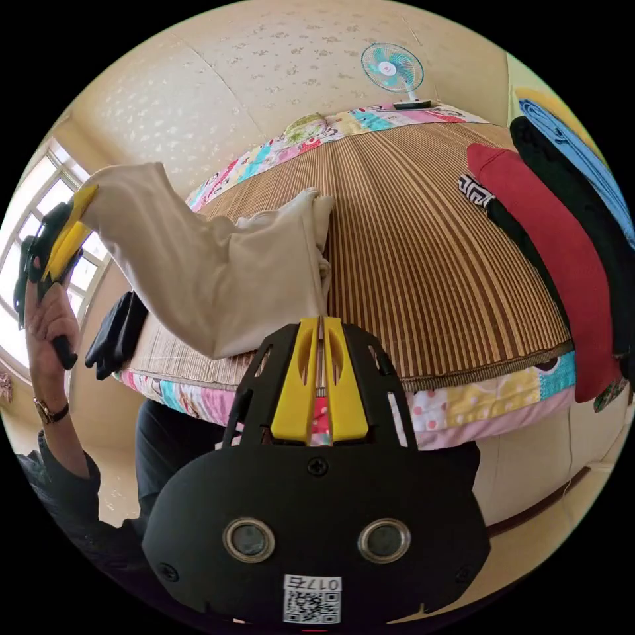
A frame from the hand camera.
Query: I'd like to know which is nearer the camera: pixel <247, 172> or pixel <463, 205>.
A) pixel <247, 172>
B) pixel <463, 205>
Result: B
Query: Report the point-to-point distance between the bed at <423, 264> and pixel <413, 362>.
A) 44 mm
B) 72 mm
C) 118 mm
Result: C
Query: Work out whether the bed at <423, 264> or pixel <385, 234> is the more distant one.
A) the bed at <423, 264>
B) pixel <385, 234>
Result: B
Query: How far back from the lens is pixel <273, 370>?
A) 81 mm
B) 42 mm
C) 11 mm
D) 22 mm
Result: A
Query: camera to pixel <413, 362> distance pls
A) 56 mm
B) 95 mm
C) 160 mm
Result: C
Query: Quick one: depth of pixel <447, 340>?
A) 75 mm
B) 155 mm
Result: B
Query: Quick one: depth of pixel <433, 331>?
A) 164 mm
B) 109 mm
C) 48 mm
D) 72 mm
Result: A
